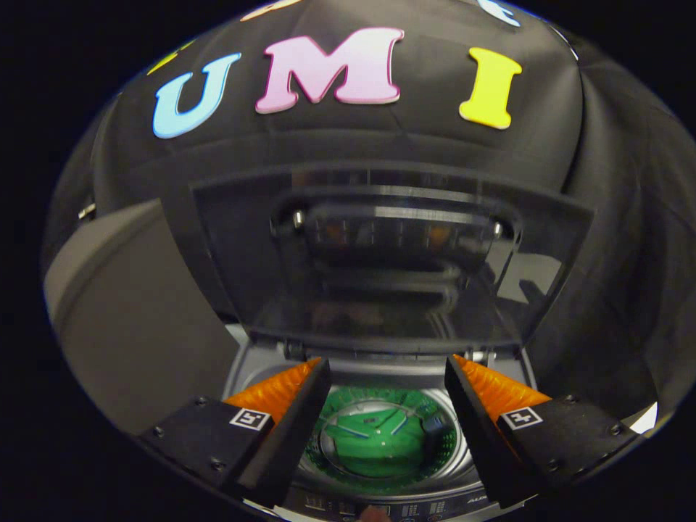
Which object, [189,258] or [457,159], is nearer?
[457,159]

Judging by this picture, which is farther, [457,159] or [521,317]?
[457,159]

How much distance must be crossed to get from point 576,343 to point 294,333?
29.74 inches

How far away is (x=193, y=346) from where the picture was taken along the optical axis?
21.1 cm

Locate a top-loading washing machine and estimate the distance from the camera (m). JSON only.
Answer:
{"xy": [386, 365], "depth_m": 0.253}

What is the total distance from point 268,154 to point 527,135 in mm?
683

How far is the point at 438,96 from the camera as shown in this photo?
0.40m

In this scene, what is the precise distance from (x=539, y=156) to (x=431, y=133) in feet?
1.08

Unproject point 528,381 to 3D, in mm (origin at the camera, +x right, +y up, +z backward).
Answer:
(236, -190, -211)

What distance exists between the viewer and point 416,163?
1.696ft

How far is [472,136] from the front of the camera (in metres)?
0.45

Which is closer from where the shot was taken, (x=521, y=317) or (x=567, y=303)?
(x=521, y=317)

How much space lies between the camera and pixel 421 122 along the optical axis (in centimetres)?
45.2

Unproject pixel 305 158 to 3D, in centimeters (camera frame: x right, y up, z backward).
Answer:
(-11.3, 28.6, -52.8)

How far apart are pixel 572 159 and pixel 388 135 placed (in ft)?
1.89

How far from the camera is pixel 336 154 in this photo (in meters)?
0.52

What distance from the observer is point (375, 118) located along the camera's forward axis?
459 millimetres

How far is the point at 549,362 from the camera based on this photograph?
493 mm
